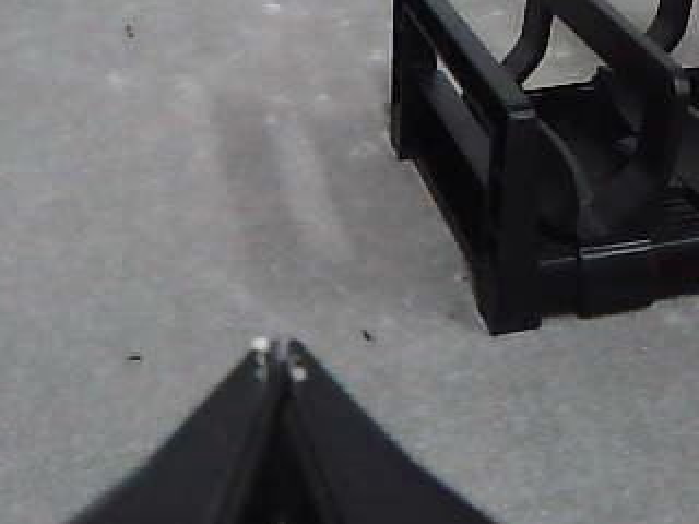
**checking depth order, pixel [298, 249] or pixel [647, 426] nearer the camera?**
pixel [647, 426]

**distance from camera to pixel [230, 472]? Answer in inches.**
roughly 3.7 in

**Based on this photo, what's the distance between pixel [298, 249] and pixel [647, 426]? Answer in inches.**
roughly 5.0 in

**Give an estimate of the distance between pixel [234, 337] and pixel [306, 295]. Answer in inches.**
roughly 1.2 in

